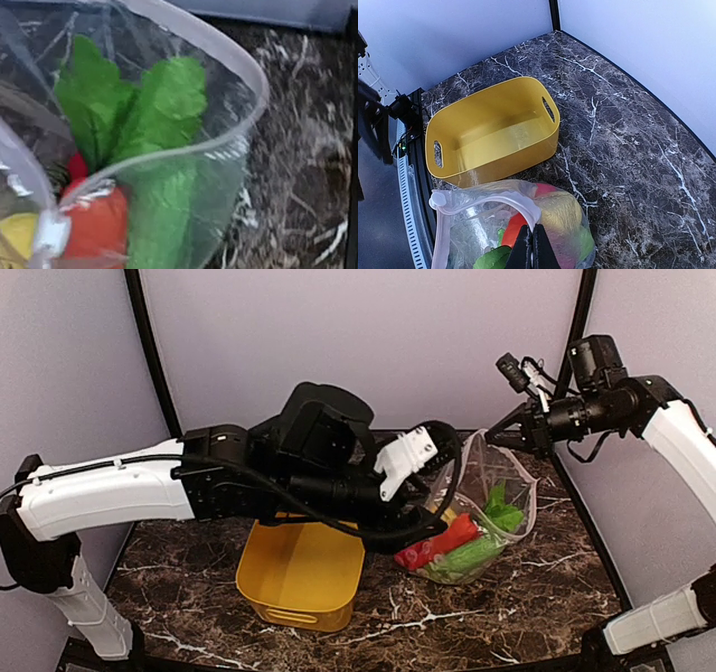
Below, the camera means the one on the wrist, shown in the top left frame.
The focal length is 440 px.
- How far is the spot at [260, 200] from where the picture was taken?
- 17.7 inches
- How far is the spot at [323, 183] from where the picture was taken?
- 17.9 inches
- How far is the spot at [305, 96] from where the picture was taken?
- 20.5 inches
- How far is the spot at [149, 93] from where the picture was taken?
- 9.5 inches
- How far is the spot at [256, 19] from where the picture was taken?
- 26.5 inches
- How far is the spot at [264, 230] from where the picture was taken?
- 16.9 inches
